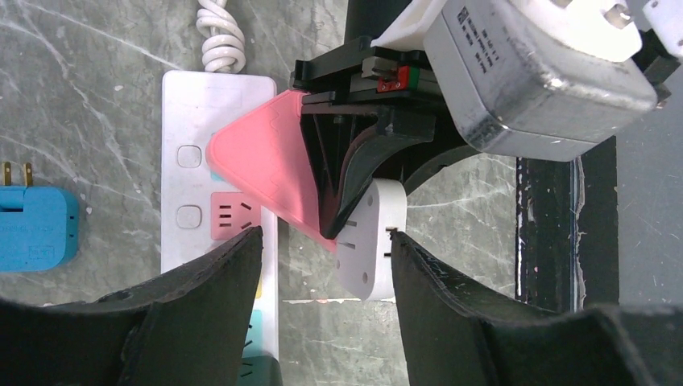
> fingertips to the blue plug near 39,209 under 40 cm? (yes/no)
yes
